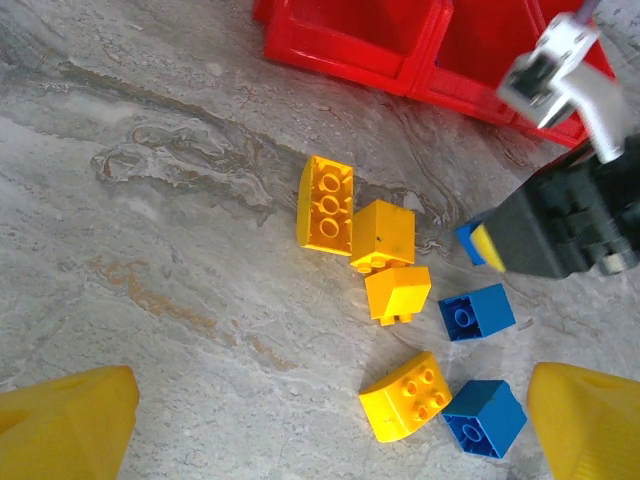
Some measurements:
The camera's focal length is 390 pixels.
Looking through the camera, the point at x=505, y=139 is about 413 mm away.
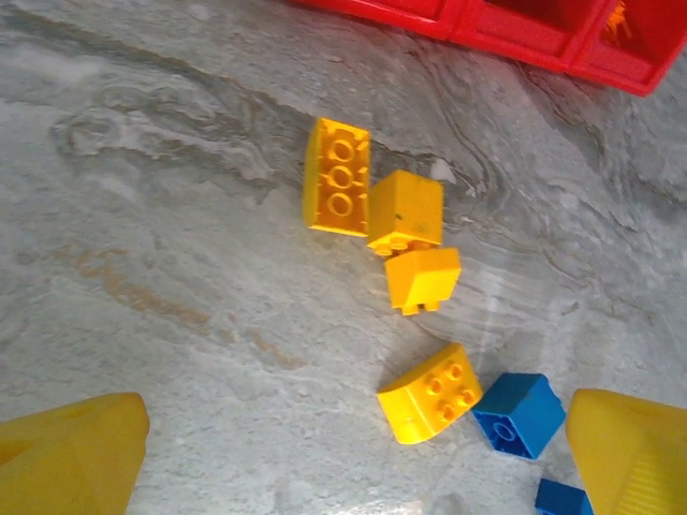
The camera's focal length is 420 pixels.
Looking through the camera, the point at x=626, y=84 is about 369 mm away.
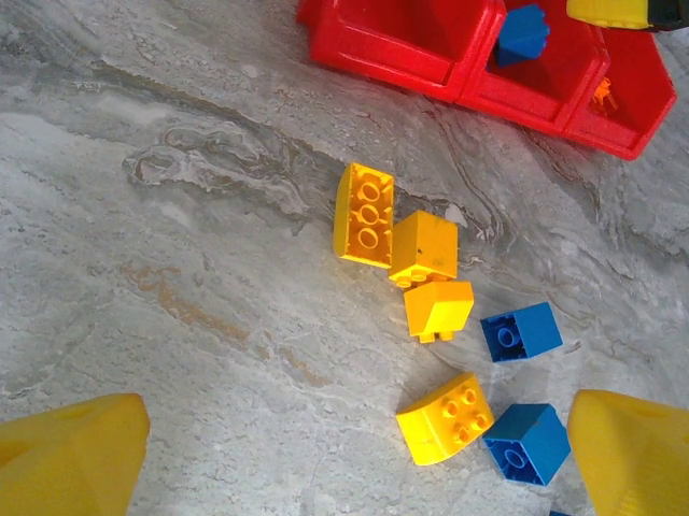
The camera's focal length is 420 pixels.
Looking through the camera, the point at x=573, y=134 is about 382 mm away.
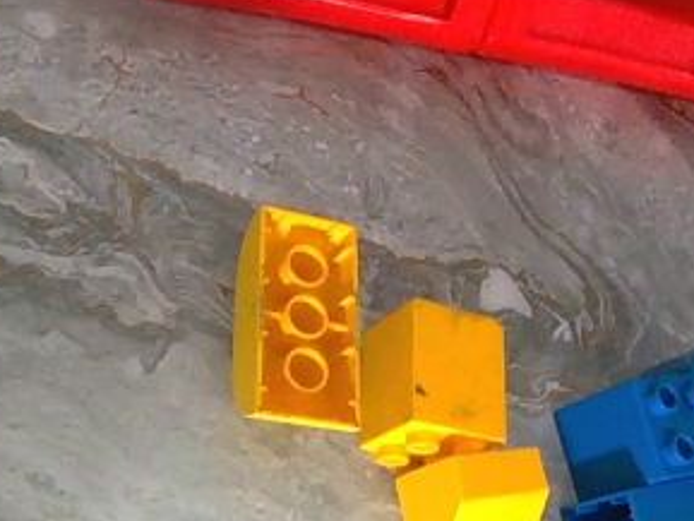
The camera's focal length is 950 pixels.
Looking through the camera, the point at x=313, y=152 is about 323 mm away.
